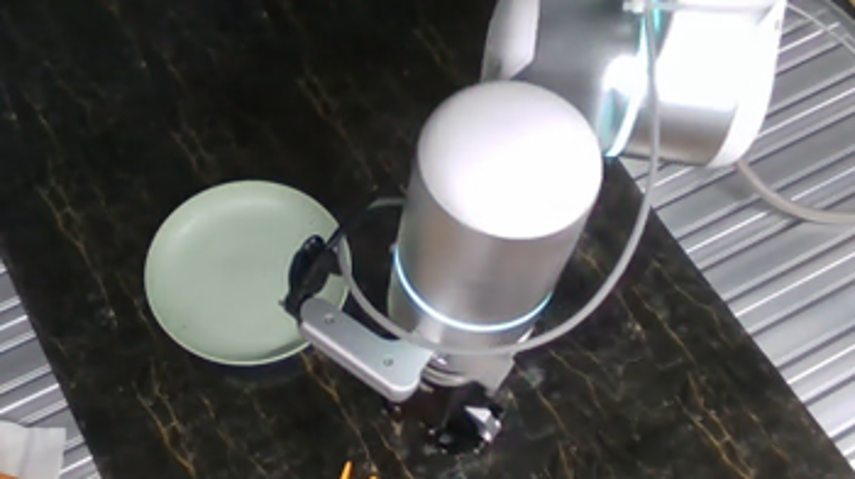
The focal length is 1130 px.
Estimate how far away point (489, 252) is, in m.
0.574
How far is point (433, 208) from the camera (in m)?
0.573
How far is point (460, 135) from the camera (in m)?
0.535
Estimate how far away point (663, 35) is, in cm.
63.6
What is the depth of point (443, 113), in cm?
54.2
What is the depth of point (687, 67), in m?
0.636
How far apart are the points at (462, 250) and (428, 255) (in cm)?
3.3
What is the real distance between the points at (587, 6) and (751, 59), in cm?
9.6
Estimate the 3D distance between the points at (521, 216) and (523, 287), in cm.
7.9
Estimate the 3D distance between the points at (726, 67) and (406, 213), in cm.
20.0
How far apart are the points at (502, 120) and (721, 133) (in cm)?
18.2
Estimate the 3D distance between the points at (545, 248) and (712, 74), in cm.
15.6
